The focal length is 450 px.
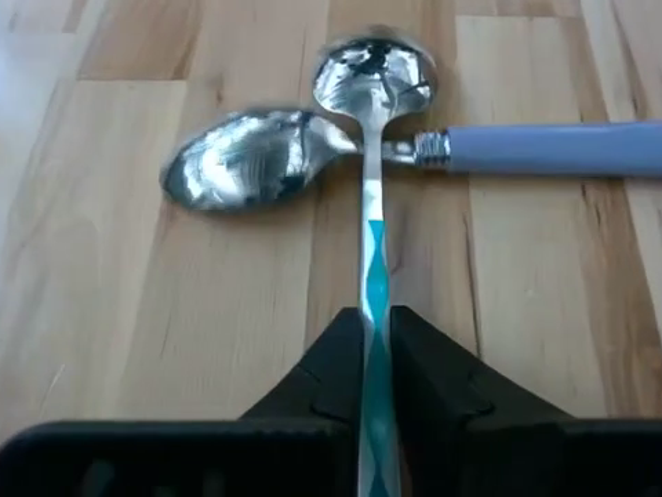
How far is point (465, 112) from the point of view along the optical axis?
123mm

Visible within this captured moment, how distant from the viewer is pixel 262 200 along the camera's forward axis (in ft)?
0.36

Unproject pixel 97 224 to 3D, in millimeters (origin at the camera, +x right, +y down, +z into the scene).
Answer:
(-60, -6, 115)

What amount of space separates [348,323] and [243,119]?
58 mm

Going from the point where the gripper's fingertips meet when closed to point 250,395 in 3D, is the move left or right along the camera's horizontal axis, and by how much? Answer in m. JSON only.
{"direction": "left", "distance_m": 0.030}

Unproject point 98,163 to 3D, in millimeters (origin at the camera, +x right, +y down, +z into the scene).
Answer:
(-63, -23, 121)

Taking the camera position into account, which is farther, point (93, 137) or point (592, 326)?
point (93, 137)

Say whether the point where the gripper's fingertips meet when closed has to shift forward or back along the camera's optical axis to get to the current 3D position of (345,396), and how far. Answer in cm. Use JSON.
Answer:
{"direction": "back", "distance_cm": 4.6}

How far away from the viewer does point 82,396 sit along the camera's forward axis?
10.0cm

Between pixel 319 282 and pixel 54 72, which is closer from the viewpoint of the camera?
pixel 319 282

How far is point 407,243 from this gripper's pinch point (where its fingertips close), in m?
0.02

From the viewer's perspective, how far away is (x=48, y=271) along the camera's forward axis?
111 millimetres

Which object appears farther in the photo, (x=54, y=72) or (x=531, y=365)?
(x=54, y=72)

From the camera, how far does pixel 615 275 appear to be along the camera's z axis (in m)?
0.10

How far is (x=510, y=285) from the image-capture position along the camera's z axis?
4.15 inches

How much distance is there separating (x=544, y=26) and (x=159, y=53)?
0.12 metres

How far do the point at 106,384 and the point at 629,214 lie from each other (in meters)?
0.13

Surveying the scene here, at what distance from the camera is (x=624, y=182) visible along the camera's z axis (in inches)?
4.49

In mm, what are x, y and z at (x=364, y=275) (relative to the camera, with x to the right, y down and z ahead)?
(8, 6, 99)

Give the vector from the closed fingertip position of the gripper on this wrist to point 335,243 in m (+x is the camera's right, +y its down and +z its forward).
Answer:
(-0.011, -0.021, 0.001)

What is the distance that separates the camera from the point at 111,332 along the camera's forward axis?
4.12 inches

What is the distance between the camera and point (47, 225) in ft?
0.38

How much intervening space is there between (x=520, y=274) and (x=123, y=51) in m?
0.13

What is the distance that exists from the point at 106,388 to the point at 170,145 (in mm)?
64
